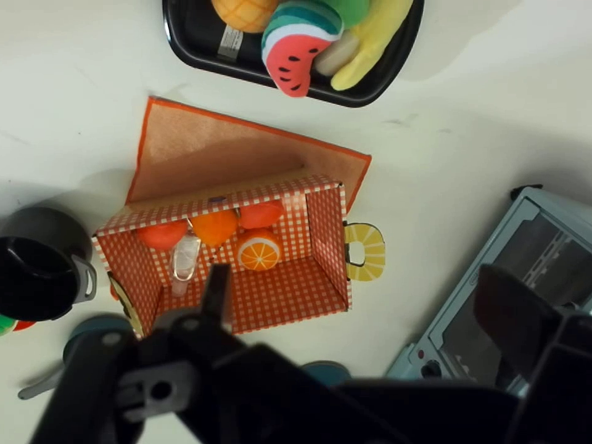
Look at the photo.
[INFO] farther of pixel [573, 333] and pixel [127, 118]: Pixel [127, 118].
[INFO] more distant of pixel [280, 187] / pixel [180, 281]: Pixel [180, 281].
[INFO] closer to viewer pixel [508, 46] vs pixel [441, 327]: Pixel [508, 46].
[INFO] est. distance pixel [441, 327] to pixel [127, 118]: 53 cm.
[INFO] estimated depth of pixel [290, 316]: 55 cm.
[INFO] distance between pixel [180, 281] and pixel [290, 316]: 15 cm.
